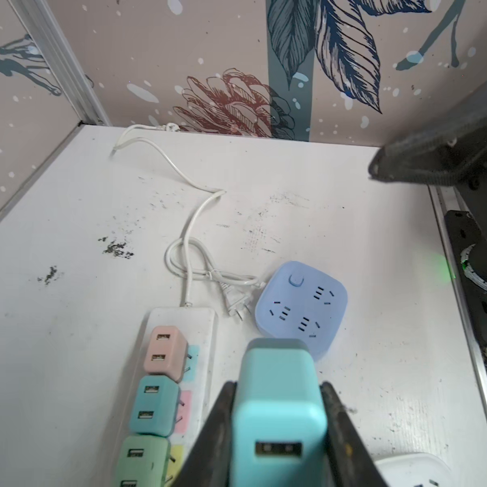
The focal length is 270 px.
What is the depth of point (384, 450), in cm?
27.4
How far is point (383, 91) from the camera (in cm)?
51.4
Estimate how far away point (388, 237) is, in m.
0.419
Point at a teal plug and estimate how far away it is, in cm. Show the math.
Position in the image: (279, 418)
Edge pixels: (232, 411), (326, 415)
Size in the image = sqrt((326 - 232)^2 + (415 - 411)^2) = 94 px
True size ≈ 2.5 cm
Distance from the camera = focal length * true size / size in the image = 270 * 2.5 / 94 = 7.2 cm
